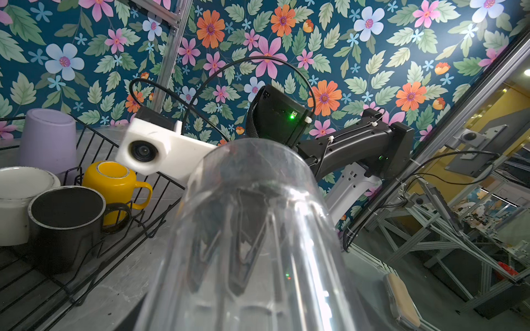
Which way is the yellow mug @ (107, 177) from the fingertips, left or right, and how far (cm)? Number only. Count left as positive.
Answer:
25.5
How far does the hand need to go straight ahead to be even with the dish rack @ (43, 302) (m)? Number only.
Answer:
0.096
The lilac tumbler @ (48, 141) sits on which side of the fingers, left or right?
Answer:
left
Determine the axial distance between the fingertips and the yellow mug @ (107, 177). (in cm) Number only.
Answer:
22.7
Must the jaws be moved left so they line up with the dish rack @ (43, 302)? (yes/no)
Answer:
Yes.
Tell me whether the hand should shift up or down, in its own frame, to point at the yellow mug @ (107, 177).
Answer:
down
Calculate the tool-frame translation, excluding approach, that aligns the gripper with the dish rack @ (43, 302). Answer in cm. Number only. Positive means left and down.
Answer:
[29.9, 19.1]
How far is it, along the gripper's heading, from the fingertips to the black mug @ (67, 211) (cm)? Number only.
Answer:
14.5
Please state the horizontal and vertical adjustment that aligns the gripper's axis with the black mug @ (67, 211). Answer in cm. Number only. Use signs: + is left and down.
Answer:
[25.7, 7.8]
